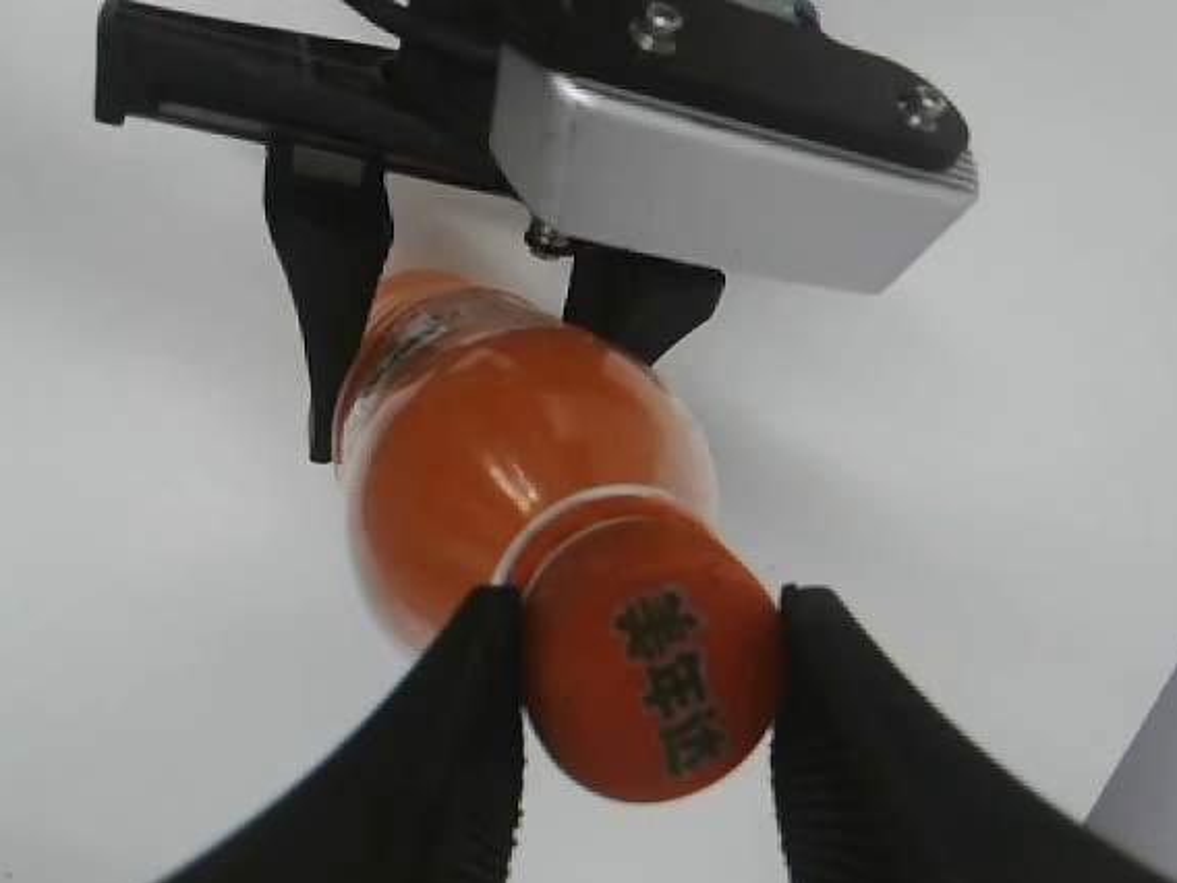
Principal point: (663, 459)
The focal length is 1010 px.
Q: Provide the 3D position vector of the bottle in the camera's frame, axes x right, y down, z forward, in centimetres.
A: (-2.2, -0.1, 14.8)
